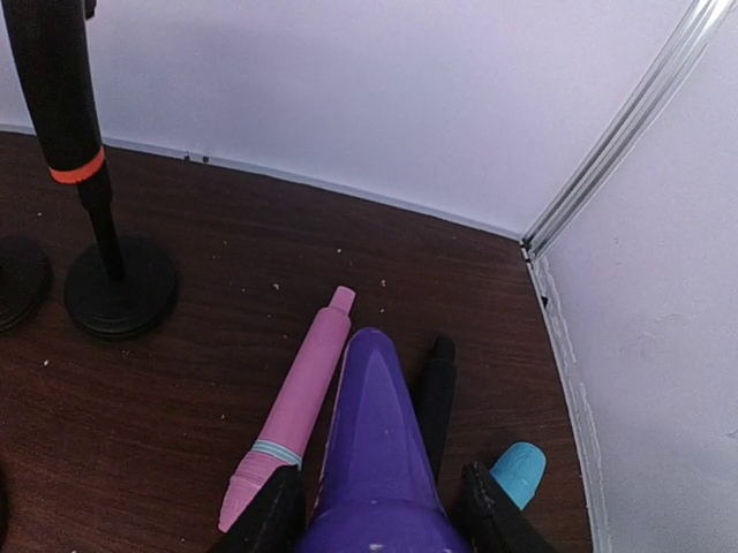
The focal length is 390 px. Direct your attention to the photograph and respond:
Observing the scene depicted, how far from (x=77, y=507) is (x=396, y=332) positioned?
319 millimetres

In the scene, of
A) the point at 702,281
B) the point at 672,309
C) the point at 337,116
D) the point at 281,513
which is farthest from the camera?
the point at 337,116

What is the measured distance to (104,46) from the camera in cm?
33.3

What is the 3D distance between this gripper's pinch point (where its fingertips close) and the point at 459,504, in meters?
0.247

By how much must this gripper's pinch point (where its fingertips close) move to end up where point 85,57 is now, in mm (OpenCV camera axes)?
(-130, -151, 30)

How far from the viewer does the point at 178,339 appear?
29.7 cm

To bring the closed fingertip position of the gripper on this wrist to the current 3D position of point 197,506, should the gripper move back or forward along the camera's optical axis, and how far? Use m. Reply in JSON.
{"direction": "forward", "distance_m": 0.131}

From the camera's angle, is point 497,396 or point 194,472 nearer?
point 194,472

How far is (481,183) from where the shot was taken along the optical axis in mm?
517

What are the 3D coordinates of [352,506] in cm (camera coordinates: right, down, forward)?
(-0.5, 4.9, 7.2)

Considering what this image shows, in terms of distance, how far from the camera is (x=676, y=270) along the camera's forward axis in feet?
1.132

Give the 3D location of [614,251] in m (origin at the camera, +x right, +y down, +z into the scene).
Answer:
(0.312, -0.029, 0.444)

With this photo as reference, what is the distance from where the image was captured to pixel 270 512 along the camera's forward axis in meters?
0.068

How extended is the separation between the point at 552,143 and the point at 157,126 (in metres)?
0.518

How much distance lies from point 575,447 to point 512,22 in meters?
0.465

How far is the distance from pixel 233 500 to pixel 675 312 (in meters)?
0.446

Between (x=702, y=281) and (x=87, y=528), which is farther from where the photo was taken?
(x=702, y=281)

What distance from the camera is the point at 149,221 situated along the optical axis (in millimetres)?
357

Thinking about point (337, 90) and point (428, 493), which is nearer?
point (428, 493)

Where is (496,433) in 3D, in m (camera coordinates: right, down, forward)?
(0.117, 0.153, 0.341)

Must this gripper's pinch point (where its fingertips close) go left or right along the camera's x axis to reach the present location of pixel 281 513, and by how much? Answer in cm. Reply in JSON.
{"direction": "left", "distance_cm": 2.2}

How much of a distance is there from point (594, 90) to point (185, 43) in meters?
0.491

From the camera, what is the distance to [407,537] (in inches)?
2.48

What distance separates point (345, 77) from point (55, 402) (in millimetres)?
424

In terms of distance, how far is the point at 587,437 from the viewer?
1.345 ft

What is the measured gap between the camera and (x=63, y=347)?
25.0 cm

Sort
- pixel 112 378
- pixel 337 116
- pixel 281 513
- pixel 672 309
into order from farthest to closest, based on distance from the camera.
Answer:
pixel 337 116 > pixel 672 309 > pixel 112 378 > pixel 281 513
